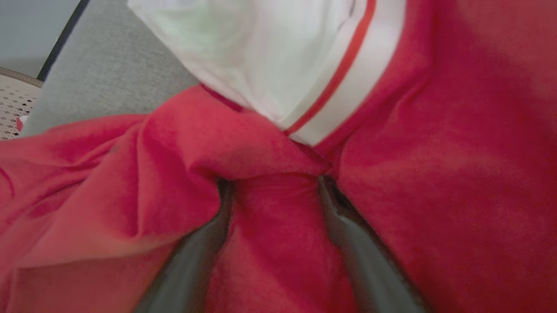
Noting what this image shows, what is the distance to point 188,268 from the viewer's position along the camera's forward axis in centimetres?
6.3

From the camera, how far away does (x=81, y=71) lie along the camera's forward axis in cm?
11.9

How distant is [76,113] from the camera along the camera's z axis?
0.377 ft

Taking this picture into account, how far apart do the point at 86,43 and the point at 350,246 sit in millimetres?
175

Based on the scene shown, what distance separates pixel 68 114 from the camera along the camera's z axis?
4.53 inches

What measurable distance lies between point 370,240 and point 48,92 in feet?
0.597

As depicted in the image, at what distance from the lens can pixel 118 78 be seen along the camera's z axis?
117 millimetres

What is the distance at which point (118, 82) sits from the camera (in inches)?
4.60

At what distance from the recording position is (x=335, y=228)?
0.080 m

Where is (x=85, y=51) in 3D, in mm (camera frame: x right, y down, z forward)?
(-112, -58, 120)

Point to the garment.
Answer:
(434, 151)

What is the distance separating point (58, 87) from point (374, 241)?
0.178 m

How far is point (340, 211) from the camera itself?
81 millimetres

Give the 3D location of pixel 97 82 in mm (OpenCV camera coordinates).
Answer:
(-101, -38, 117)
